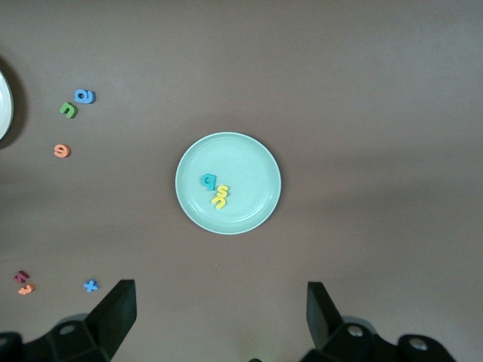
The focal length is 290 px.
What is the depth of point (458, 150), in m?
0.549
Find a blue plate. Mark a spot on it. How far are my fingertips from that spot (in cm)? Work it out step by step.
Where the fingertips would meet: pixel (224, 288), depth ≈ 16.4 cm
Blue plate: pixel (242, 165), depth ≈ 56.1 cm
Forward = object depth − fingertip depth = 56.1 − 16.4 = 39.7 cm
Right of the fingertips ≈ 0.9 cm
Down from the fingertips ≈ -9.2 cm
Distance = √(forward² + right² + down²) = √(39.7² + 0.9² + (-9.2)²) = 40.8 cm
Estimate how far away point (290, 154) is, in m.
0.559
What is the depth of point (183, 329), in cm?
66.0
